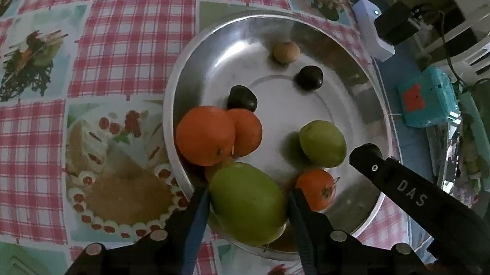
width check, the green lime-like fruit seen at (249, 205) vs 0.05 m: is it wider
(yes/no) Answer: No
